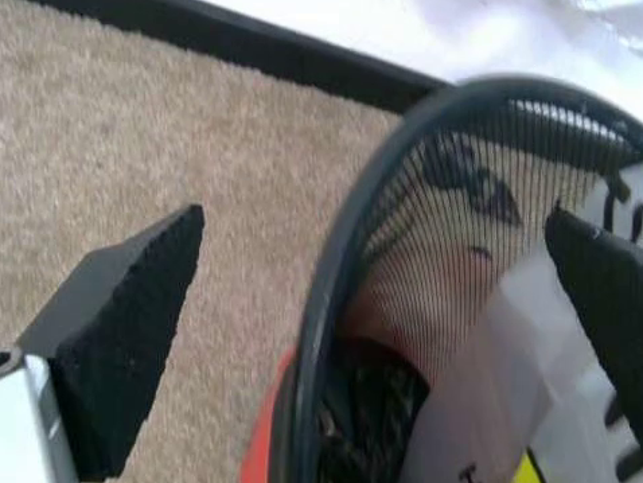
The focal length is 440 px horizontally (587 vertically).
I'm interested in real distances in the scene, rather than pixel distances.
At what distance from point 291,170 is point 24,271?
0.758ft

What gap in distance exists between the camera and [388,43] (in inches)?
16.84

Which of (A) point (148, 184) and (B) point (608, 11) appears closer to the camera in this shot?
(B) point (608, 11)

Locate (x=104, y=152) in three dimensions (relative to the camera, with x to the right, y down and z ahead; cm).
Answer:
(-19.2, -5.9, 39.1)

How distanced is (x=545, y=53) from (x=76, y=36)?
17.91 inches

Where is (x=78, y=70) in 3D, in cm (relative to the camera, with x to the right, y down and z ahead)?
(-22.3, -11.8, 40.5)

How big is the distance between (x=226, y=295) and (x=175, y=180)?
93 mm

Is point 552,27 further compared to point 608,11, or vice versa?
point 552,27

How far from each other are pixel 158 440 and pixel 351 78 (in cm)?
31.2

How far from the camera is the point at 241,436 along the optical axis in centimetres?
35.5

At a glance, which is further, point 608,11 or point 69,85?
point 69,85

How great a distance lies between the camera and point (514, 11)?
39.3 centimetres

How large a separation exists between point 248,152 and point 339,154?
9.6cm

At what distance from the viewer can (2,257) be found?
1.127 feet

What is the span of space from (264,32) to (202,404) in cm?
26.2

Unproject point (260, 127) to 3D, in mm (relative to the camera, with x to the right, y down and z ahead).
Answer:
(-61, -86, 443)

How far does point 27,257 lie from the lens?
0.348 meters

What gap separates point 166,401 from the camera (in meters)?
0.346

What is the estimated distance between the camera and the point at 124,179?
38.9 cm

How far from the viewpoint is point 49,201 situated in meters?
0.365

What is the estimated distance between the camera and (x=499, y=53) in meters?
0.430
